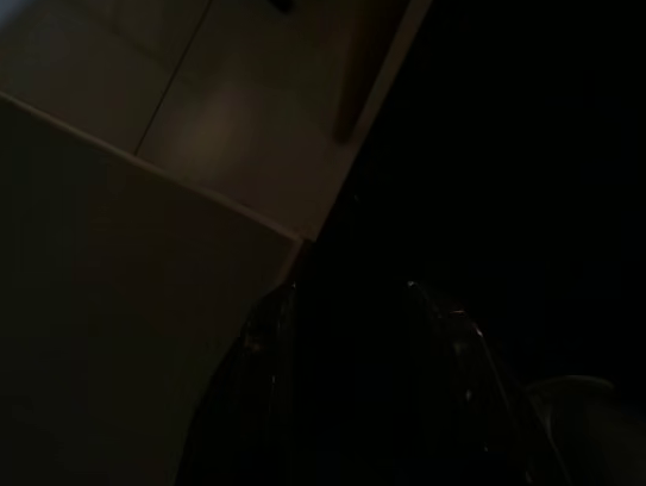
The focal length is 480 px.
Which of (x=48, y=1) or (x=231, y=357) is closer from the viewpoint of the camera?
(x=231, y=357)

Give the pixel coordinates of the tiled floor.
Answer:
[209,110]

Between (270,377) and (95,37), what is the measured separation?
890 mm

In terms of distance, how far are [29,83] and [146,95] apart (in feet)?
0.727

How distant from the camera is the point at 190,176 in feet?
2.489

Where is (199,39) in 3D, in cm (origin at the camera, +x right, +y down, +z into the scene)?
(-20.1, -33.0, 76.8)

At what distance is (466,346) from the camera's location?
0.082 meters

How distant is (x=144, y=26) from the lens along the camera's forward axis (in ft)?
2.570

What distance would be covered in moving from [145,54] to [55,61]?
0.167 metres

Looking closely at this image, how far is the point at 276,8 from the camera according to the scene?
0.755 m

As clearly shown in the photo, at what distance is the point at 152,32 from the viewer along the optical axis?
2.561 ft

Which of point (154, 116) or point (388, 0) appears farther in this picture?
point (154, 116)

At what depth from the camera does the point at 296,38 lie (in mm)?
747

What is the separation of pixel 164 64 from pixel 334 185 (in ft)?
1.145

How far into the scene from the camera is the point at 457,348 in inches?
3.20

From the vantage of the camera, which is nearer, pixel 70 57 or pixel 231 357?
pixel 231 357

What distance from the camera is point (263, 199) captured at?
2.412 feet

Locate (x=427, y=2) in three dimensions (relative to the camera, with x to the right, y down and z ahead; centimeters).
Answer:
(15.9, -36.5, 72.2)
